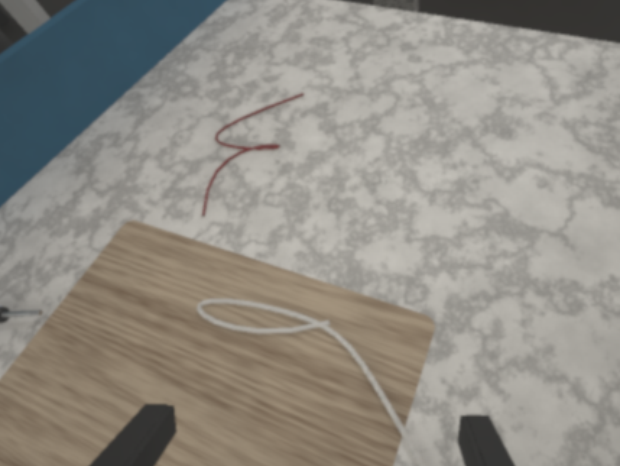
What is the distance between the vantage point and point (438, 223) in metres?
0.45

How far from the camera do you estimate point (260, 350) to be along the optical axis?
1.379ft

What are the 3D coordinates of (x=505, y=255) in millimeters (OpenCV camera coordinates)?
(224, 26, 405)

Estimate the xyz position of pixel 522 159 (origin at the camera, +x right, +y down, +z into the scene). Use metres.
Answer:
(0.281, -0.095, 0.466)

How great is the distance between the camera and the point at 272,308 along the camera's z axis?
0.44 metres

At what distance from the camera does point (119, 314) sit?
0.49 meters

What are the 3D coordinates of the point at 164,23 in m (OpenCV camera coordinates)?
(-0.259, -0.382, 0.756)

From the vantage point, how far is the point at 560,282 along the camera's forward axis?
1.225 feet

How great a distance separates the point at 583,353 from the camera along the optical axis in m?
0.33

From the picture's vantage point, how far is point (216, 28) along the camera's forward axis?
2.621 ft

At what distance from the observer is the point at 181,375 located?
429 millimetres

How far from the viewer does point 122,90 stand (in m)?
0.73
